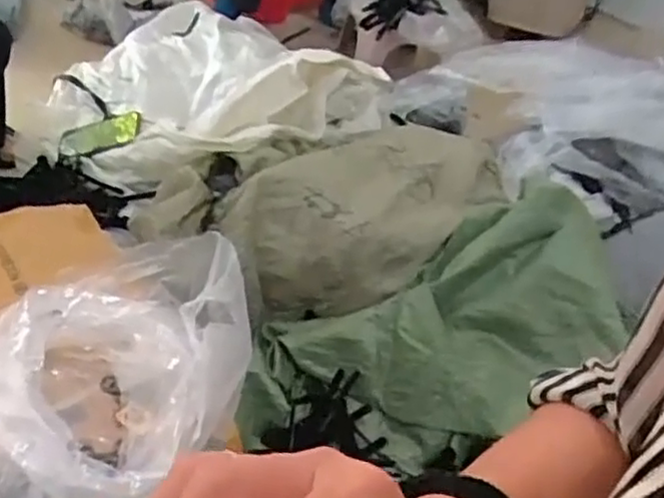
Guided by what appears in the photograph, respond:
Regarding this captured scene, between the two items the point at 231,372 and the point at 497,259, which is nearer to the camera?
the point at 231,372

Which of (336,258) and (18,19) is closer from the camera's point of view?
(336,258)

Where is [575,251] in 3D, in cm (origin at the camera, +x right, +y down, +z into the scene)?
(40.9, 0.3, 116.7)

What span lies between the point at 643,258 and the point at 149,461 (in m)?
0.952

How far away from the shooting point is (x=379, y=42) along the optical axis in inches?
65.25

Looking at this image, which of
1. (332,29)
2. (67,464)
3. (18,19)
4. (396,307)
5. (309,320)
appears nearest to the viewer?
(67,464)

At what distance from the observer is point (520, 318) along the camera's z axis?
0.872 metres

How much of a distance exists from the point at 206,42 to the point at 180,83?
0.516 ft

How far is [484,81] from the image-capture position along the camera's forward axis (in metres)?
1.532

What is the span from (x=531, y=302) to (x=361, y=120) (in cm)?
51.6

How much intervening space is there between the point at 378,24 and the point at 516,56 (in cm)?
33.9

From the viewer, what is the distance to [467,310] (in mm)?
876

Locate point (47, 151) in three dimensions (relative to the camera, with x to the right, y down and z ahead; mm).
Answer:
(-505, -172, 1172)

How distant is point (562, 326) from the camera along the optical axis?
0.862m

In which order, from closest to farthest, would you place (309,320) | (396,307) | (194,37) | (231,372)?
(231,372) < (396,307) < (309,320) < (194,37)

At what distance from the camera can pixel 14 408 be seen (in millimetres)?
447

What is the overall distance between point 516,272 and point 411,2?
102.1 cm

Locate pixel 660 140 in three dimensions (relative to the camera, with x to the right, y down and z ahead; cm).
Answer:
(62.8, -20.8, 132.7)

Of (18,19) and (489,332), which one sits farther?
(18,19)

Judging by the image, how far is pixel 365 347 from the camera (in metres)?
0.885

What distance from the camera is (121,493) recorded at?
468 millimetres

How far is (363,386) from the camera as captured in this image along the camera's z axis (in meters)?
0.880

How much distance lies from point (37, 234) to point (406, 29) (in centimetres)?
118.6
